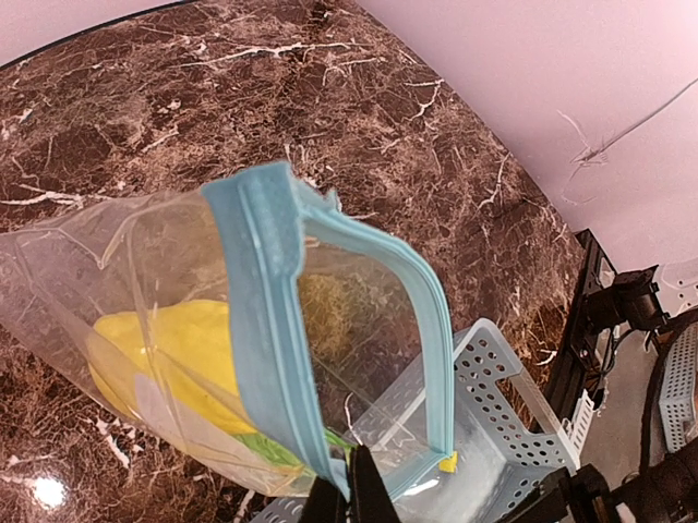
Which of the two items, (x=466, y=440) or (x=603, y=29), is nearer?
(x=466, y=440)

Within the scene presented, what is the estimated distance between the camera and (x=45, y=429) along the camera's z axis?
0.187 meters

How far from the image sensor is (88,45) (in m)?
0.309

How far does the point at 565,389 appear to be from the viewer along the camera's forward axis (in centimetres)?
43.0

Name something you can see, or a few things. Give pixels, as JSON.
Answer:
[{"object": "clear bag", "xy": [131, 272]}]

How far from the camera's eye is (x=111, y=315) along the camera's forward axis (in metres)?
0.223

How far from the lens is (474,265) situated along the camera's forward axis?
17.03 inches

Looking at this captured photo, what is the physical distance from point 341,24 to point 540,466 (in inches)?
26.33

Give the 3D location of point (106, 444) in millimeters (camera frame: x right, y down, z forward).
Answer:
(-163, 127, 206)

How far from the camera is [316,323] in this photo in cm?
31.4

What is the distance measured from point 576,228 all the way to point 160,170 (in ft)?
2.444

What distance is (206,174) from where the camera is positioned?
0.321 metres

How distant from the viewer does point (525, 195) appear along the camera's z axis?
1.832 ft

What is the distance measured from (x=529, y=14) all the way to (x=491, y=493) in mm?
700

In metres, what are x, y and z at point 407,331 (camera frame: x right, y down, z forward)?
(0.065, 0.066, 0.352)

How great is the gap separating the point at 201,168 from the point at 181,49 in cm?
17.9

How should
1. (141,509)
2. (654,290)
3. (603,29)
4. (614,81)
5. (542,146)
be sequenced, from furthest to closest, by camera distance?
(542,146) > (614,81) > (603,29) > (654,290) > (141,509)

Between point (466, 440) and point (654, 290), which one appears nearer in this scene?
point (466, 440)
